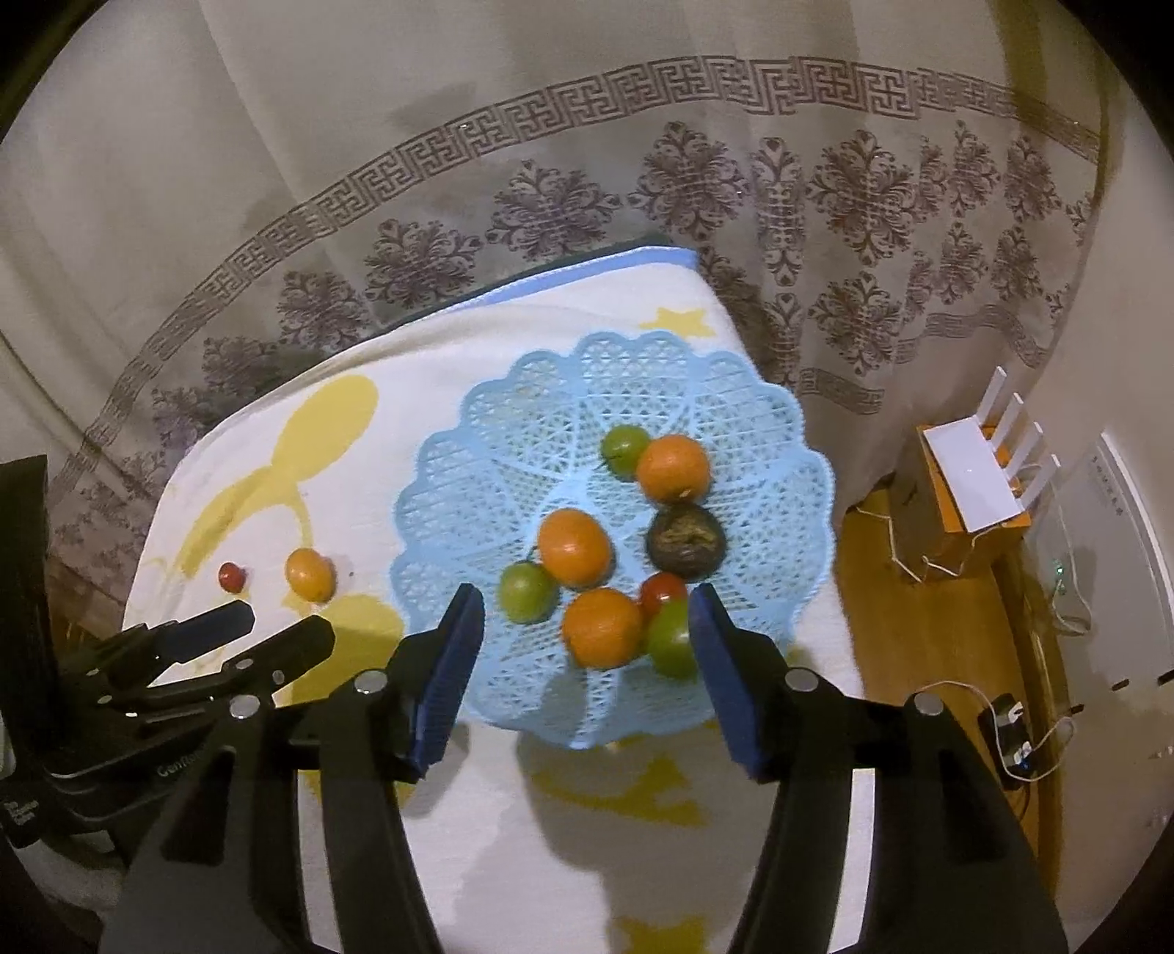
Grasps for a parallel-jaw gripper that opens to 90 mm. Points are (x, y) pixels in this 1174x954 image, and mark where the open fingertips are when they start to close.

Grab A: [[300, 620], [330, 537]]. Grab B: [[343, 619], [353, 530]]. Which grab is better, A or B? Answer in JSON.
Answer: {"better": "A", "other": "misses"}

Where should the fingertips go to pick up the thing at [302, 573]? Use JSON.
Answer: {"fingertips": [[300, 612], [330, 545]]}

